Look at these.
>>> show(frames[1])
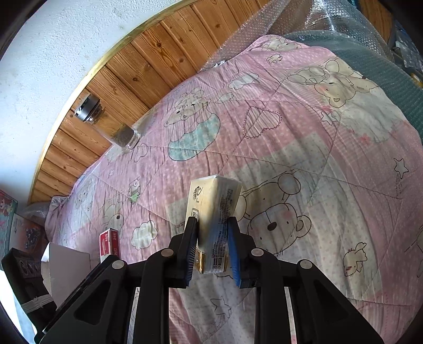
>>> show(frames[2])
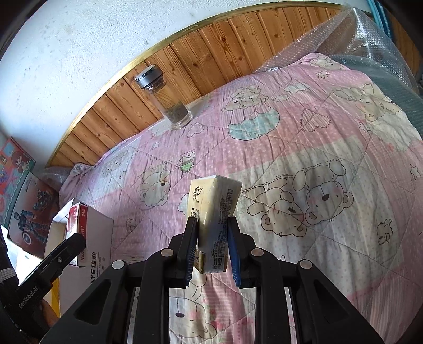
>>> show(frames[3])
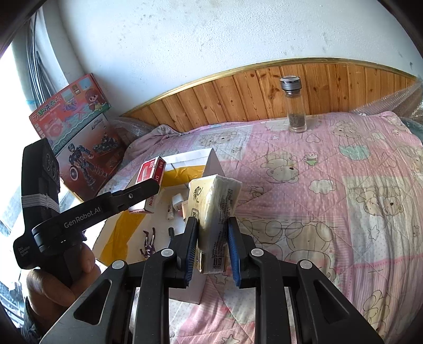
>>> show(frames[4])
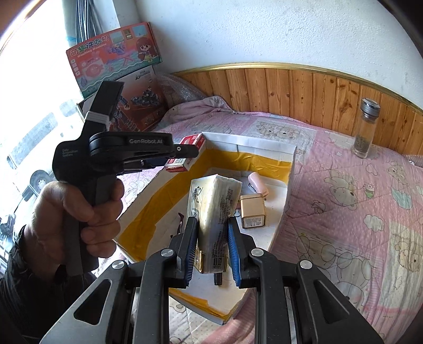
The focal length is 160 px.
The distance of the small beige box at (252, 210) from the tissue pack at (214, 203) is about 7.6in.
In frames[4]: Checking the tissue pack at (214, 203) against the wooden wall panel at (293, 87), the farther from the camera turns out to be the wooden wall panel.
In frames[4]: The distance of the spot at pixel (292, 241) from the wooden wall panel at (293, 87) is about 20.6in.
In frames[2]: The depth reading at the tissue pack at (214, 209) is 4.4in.
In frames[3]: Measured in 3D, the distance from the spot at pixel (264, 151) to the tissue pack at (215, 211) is 16.1in.
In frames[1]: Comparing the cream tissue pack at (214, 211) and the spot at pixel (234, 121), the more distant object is the spot at pixel (234, 121).
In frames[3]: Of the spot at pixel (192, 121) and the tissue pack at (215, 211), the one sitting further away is the spot at pixel (192, 121).
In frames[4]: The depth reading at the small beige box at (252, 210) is 11.2in.
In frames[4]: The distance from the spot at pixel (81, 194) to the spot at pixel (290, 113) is 26.8in.
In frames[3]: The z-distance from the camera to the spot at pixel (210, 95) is 24.3in.
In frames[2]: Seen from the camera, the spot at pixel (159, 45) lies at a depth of 13.1in.
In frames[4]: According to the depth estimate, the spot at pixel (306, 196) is 12.7in from the camera.
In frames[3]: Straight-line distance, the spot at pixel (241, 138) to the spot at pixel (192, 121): 11.6in.
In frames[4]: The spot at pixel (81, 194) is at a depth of 4.6in.
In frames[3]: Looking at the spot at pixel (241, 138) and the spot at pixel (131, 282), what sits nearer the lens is the spot at pixel (131, 282).
